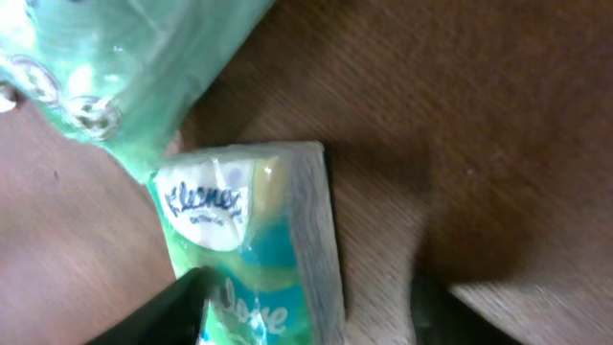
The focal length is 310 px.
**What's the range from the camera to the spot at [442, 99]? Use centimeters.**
8.2

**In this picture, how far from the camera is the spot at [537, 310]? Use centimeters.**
8.6

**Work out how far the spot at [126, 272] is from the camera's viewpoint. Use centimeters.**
16.0

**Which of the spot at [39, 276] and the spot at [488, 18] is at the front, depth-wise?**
spot at [488, 18]

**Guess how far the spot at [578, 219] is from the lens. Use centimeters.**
7.7

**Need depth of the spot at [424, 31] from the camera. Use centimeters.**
8.0

